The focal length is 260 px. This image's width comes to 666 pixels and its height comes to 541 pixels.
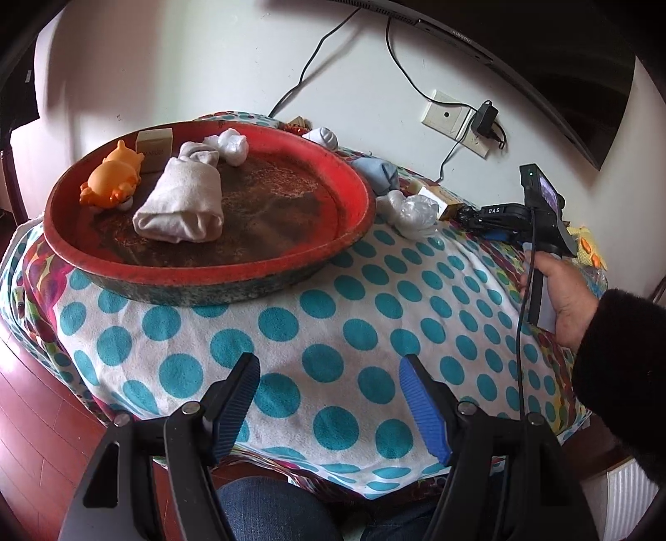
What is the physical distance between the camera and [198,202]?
0.482 ft

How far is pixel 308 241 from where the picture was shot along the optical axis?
21.5 cm

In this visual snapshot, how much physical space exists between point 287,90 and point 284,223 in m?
0.385

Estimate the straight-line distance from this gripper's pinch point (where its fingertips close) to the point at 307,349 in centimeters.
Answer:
2.0

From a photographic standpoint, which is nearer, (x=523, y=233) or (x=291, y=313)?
(x=291, y=313)

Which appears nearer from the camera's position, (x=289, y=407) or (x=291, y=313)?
(x=289, y=407)

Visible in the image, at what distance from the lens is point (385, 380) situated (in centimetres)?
14.8

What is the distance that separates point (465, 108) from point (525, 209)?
1.035ft

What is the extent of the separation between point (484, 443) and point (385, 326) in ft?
0.408

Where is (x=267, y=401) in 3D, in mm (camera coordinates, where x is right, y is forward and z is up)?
(-31, 118, -58)

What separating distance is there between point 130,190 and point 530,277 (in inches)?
16.38

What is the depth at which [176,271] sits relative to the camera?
0.105m

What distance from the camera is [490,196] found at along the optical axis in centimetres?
51.7

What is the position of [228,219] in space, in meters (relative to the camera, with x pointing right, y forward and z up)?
(-0.087, 0.205, 0.059)

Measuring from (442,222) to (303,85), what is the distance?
37.7 cm

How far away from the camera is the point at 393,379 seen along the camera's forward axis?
5.88 inches

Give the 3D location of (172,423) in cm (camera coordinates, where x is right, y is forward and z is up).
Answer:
(-4.9, 6.1, -4.3)

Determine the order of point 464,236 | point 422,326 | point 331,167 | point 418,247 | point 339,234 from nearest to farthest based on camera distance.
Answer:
point 422,326 → point 339,234 → point 418,247 → point 331,167 → point 464,236

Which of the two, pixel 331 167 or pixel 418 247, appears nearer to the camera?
pixel 418 247

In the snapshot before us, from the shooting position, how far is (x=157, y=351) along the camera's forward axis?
4.44 inches

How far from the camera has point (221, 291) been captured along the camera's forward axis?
0.133 m

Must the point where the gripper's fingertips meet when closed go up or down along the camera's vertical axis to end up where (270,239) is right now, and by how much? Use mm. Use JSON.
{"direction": "up", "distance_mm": 73}

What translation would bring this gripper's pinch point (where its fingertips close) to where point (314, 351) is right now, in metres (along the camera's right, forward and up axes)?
(-0.008, 0.016, -0.003)

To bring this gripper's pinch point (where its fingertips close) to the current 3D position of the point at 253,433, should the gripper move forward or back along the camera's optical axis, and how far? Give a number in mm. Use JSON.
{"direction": "back", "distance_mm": 23}

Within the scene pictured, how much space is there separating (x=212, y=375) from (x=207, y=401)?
44 millimetres

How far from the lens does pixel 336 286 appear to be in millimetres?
190

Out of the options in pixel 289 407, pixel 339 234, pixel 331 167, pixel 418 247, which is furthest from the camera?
pixel 331 167
